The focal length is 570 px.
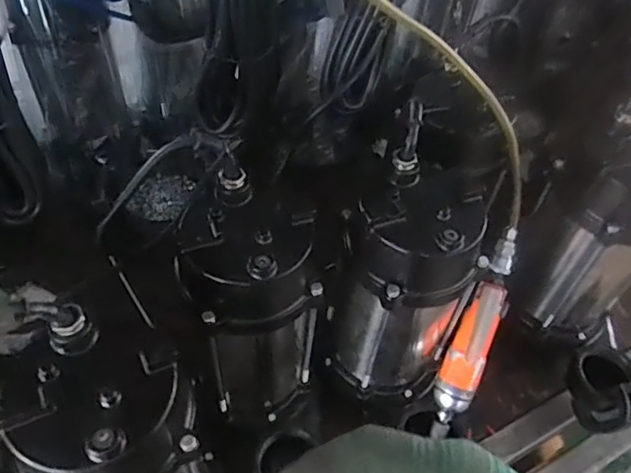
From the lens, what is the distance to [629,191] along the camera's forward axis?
54.9cm

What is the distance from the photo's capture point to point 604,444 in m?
0.72

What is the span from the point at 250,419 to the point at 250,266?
26.4 cm

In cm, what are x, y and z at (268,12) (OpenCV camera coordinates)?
(-4.0, -19.0, 48.0)

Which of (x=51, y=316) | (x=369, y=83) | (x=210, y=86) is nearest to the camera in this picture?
(x=51, y=316)

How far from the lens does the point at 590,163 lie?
1.900ft

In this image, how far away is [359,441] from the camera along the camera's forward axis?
0.894ft

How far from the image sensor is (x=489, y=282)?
609mm

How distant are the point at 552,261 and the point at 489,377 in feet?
0.65

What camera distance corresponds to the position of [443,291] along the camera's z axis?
51.5 centimetres

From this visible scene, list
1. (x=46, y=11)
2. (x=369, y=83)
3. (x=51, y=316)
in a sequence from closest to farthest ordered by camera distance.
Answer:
1. (x=51, y=316)
2. (x=369, y=83)
3. (x=46, y=11)

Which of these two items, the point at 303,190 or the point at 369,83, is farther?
the point at 303,190

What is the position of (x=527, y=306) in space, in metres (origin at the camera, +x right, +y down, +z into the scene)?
(0.265, 0.088, 0.709)

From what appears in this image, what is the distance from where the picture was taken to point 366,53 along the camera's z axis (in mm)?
548

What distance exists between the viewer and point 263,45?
498 mm

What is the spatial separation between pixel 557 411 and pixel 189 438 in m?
0.56

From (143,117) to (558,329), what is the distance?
701mm

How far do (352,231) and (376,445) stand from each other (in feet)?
0.91

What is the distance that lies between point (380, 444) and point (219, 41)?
0.37 meters

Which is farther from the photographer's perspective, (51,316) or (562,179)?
(562,179)

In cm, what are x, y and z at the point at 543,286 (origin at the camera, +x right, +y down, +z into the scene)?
(27.2, 5.9, 67.9)

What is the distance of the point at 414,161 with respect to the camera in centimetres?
50.7

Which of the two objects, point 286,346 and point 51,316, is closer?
point 51,316
